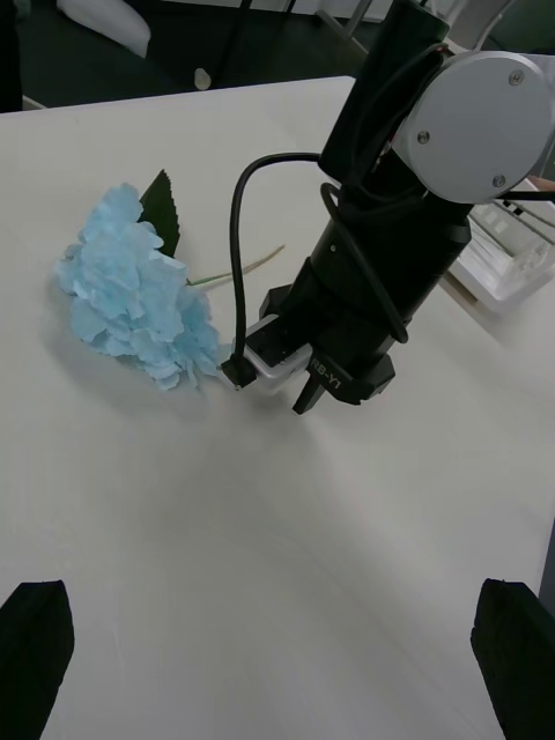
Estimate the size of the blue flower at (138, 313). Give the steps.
Actual size ≈ 13.8 cm
Edges: (83, 228), (179, 375)
Size in pixels = sqrt((179 - 83)^2 + (375 - 228)^2) = 176 px
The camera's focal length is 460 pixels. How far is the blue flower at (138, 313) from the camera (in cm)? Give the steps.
Depth = focal length * actual size / size in pixels = 460 * 13.8 / 176 = 36.1 cm
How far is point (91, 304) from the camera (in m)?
0.342
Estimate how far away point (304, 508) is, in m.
0.385
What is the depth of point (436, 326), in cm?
61.9
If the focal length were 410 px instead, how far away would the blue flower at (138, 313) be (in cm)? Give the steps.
Depth = focal length * actual size / size in pixels = 410 * 13.8 / 176 = 32.1 cm
